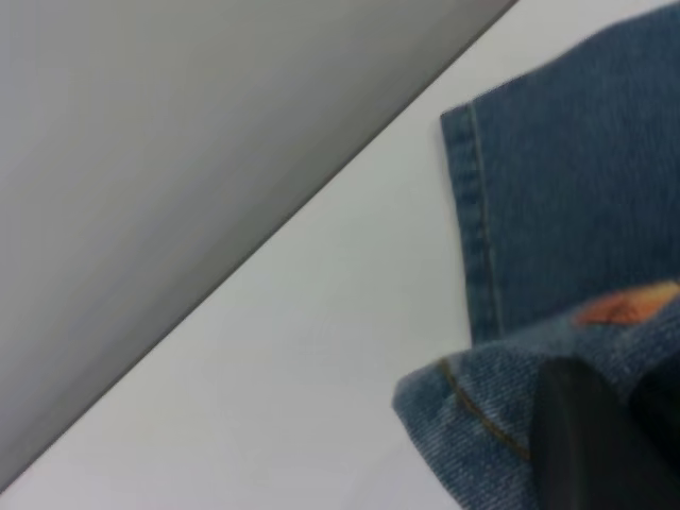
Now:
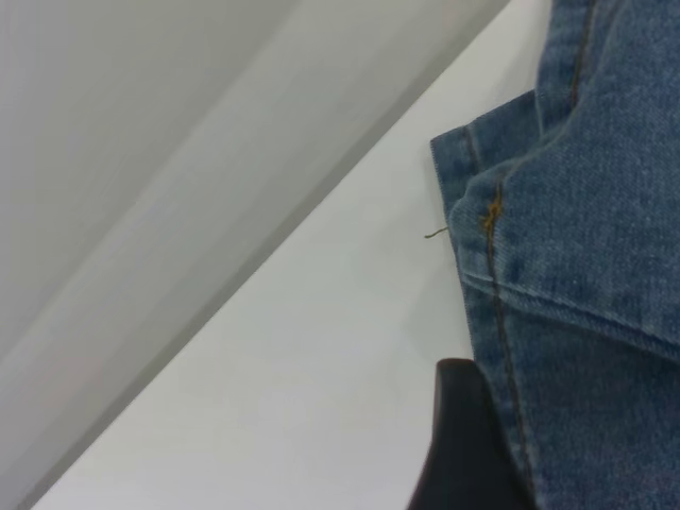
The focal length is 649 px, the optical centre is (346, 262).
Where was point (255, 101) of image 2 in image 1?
[307, 68]
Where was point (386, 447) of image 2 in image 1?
[400, 343]
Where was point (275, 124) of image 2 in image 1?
[322, 89]
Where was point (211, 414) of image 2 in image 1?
[257, 319]
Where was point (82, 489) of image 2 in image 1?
[143, 380]
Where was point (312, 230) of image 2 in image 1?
[349, 173]
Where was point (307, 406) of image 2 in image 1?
[337, 312]
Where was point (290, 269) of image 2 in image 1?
[329, 204]
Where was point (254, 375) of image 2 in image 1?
[294, 288]
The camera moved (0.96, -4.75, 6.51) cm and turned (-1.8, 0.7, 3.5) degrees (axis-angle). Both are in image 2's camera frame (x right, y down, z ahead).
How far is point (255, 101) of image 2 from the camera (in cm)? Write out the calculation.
Match in image 1: (307, 68)
Lens distortion: small
With the camera's turn undone = (307, 68) rotated by (1.8, -0.7, -3.5) degrees = (286, 48)
Parallax in y = 48 - 101 = -53 px
Pixels from centre = 48 - 262 = -214 px
Depth = (focal length × move down - pixels from centre × move ahead) / parallax = (649 × (-4.75) - (-214) × 6.51) / (-53) = (-3082.75 - (-1393.14)) / (-53) = -1689.61 / (-53) = 31.9 cm
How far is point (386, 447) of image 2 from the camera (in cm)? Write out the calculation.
Match in image 1: (400, 343)
Lens distortion: small
With the camera's turn undone = (400, 343) rotated by (1.8, -0.7, -3.5) degrees = (396, 319)
Parallax in y = 319 - 447 = -128 px
Pixels from centre = 319 - 262 = 57 px
Depth = (focal length × move down - pixels from centre × move ahead) / parallax = (649 × (-4.75) - 57 × 6.51) / (-128) = (-3082.75 - 371.07) / (-128) = -3453.82 / (-128) = 27.0 cm
